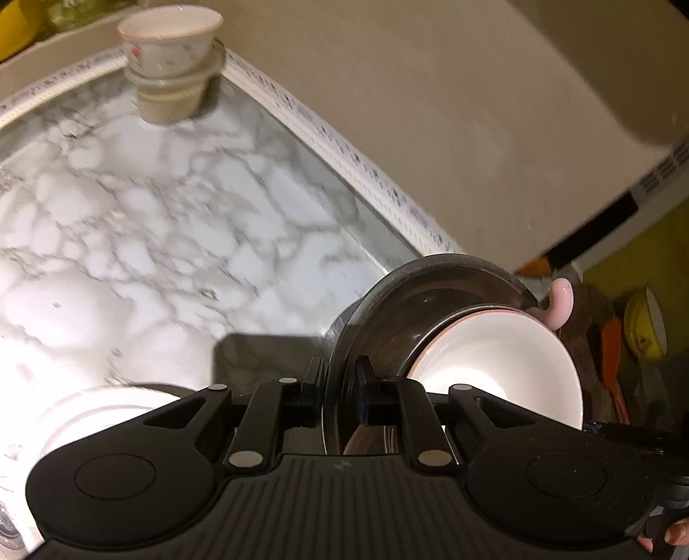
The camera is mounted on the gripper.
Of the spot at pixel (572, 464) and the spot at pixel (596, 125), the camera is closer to the spot at pixel (572, 464).
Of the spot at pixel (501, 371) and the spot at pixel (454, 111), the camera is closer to the spot at pixel (501, 371).
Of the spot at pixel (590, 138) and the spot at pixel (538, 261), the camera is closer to the spot at pixel (590, 138).
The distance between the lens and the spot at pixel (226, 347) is 227 mm.
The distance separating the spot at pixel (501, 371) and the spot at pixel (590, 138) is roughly 159 mm.
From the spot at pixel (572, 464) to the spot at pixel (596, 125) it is 201 mm.
